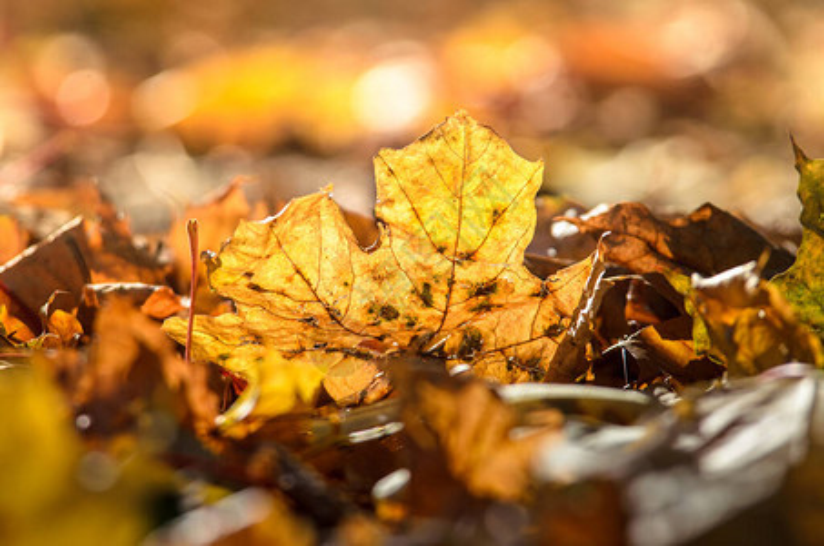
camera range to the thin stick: 38 cm
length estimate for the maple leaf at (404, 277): 11 cm
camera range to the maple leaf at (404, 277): 40 cm
